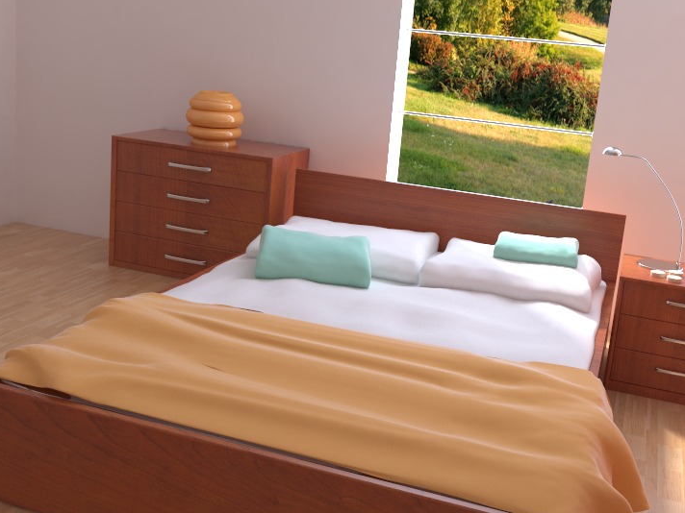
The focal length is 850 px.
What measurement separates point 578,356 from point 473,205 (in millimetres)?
1181

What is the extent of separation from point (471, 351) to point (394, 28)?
1842 millimetres

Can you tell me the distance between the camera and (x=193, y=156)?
3.79 m

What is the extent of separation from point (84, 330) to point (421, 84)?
3.90 meters

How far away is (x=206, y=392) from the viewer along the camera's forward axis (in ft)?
6.61

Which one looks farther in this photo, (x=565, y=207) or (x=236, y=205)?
(x=236, y=205)

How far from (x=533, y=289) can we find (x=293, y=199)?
130 cm

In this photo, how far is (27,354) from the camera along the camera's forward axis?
2.16 meters

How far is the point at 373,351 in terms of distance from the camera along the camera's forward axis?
2.34 meters

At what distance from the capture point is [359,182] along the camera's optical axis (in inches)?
146

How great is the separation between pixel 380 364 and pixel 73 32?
2.94 m

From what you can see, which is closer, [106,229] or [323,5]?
[323,5]

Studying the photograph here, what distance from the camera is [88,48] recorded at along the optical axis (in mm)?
4335

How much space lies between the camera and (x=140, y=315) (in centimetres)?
244

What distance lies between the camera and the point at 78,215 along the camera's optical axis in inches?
180

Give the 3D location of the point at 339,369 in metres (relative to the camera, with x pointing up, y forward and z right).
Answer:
(-0.29, 2.18, -0.01)

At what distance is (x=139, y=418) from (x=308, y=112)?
90.4 inches

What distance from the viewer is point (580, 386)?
2201 millimetres

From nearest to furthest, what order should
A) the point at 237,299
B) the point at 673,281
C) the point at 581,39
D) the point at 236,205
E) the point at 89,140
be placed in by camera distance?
1. the point at 237,299
2. the point at 673,281
3. the point at 236,205
4. the point at 89,140
5. the point at 581,39

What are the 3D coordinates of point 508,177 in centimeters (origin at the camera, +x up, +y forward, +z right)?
(54, 581, 114)

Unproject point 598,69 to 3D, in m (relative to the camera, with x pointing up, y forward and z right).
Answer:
(1.22, 5.46, 1.67)

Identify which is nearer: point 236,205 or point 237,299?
point 237,299

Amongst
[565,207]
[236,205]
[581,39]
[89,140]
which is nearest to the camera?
[565,207]
